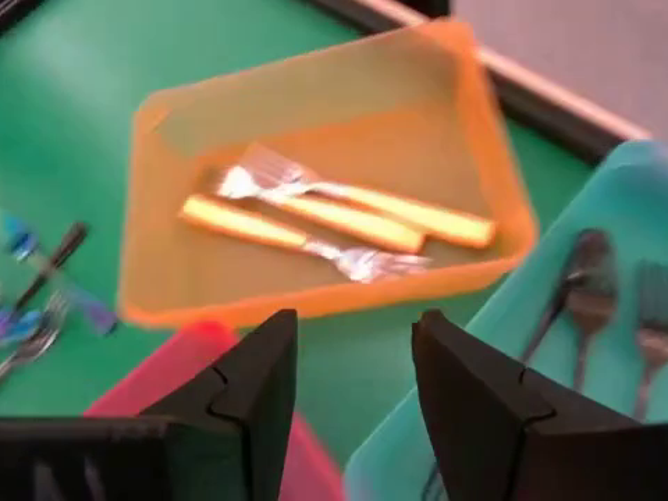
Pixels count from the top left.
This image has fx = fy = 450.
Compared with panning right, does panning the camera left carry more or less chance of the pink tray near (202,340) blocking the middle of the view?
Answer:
More.
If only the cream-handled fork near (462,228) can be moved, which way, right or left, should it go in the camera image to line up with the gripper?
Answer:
Left.
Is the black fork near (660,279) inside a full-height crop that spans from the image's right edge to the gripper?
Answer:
Yes.
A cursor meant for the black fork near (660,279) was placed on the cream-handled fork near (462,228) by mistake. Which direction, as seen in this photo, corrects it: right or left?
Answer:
Right.
